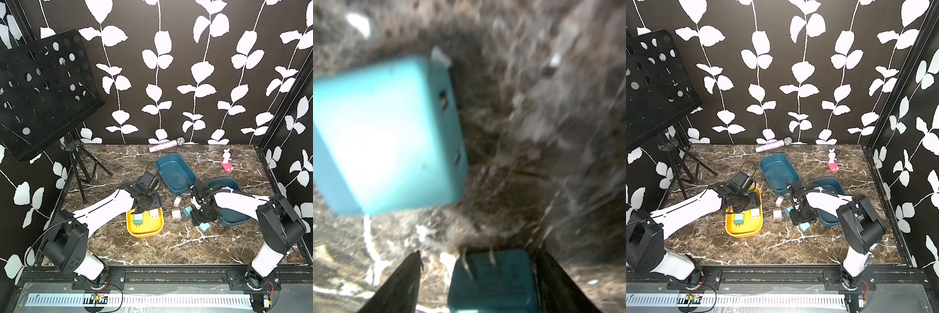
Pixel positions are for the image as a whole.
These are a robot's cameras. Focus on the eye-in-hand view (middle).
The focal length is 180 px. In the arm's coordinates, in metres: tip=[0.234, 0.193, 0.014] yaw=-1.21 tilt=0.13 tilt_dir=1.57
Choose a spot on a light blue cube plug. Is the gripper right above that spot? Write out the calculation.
Light blue cube plug: at (379, 135)
Where the gripper would land: (476, 259)
Error right in the picture ≈ -0.023 m
Error up in the picture ≈ 0.072 m
Picture right, in the arm's axes = (cos(yaw), sin(yaw)) = (cos(-1.21), sin(-1.21)) = (0.353, -0.936)
Picture up, in the arm's axes = (-sin(yaw), cos(yaw)) = (0.936, 0.353)
Move = error right * picture right + error up * picture up = -0.023 * (0.353, -0.936) + 0.072 * (0.936, 0.353) = (0.059, 0.047) m
New position = tip + move = (0.234, 0.193) + (0.059, 0.047) = (0.293, 0.240) m
Distance to move = sqrt(0.059^2 + 0.047^2) = 0.075 m
Lined up (within 0.02 m)? 0.075 >= 0.02, so no
